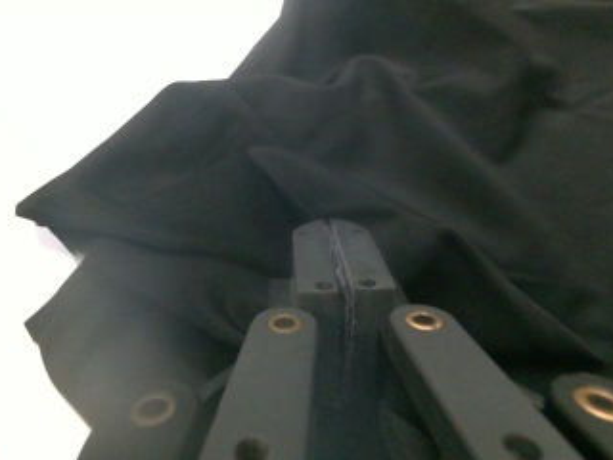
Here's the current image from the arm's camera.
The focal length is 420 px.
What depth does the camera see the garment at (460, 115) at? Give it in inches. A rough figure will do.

Along the camera's viewing axis, the garment at (460, 115) is 7 inches out.

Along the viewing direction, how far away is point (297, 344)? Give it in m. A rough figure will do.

From the viewpoint of this photo, point (297, 344) is 0.07 meters away.

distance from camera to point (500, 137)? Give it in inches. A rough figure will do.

The distance between the lens and point (500, 137) is 7 inches.

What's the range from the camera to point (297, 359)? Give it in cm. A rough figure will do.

Point (297, 359) lies at roughly 6 centimeters from the camera.

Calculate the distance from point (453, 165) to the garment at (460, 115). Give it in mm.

In the real scene, point (453, 165) and the garment at (460, 115) are separated by 29 millimeters, point to point.

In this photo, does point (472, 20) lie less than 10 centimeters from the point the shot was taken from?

nope

